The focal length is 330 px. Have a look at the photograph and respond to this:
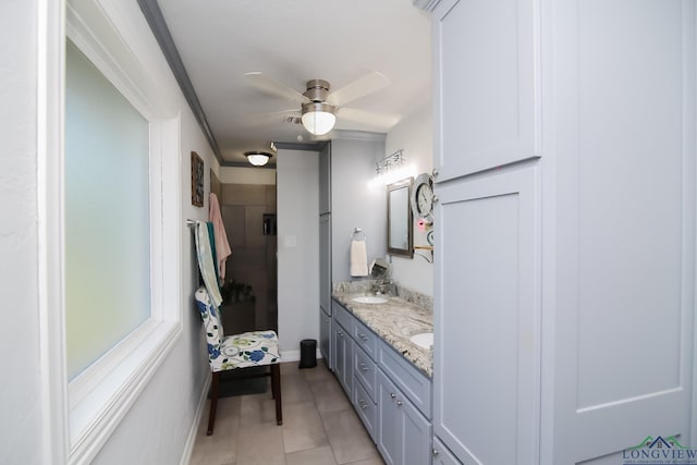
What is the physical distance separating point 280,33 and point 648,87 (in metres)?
1.41

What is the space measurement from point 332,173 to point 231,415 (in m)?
2.18

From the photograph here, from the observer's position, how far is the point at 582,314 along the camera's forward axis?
0.83 metres

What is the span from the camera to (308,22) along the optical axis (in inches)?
56.9

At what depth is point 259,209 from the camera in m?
4.67

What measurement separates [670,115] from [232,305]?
12.9 feet

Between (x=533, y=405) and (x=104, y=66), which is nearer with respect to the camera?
(x=533, y=405)

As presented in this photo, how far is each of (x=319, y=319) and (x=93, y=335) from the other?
2.64 meters

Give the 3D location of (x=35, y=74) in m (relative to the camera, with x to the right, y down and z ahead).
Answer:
(-0.63, -0.32, 0.65)

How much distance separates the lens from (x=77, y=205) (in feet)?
3.46

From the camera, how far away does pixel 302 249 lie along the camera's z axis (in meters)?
3.58

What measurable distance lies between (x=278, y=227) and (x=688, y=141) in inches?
122

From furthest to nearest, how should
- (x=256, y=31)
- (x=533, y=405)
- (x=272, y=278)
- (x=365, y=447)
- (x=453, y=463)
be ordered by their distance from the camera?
(x=272, y=278), (x=365, y=447), (x=256, y=31), (x=453, y=463), (x=533, y=405)

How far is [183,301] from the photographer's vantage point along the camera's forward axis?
6.34 feet

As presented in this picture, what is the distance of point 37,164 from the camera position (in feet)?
2.18

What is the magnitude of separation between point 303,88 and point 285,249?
1845mm

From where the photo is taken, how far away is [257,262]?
15.1 feet

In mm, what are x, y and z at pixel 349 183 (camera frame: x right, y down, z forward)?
(5, -469, 3131)

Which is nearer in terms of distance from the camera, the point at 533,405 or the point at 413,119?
the point at 533,405

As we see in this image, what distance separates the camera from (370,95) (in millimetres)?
2248

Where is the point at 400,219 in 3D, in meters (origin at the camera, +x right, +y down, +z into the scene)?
(0.45, -0.11, 2.86)

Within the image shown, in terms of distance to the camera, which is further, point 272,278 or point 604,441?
point 272,278

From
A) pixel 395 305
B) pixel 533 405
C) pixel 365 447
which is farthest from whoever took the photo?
pixel 395 305
